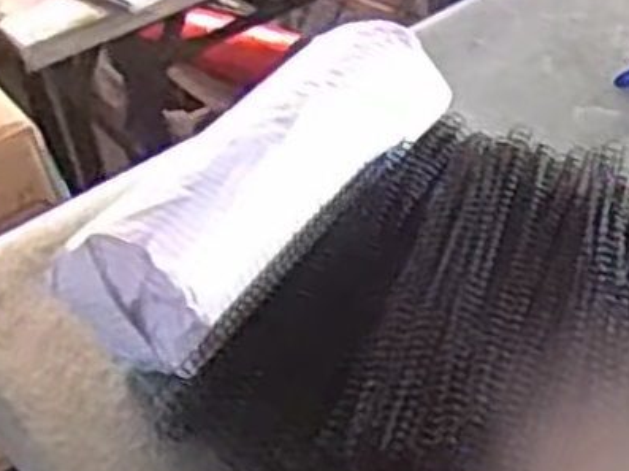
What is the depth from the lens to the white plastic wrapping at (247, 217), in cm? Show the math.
Edge pixels: (403, 26), (98, 339)
Physical span across the line of sight ≈ 25.8 cm
Span in pixels = √((403 − 98)² + (339 − 26)²) = 437 px
Focal length ≈ 1190 px
Depth = focal length × physical span / span in pixels = 1190 × 25.8 / 437 = 70.3 cm
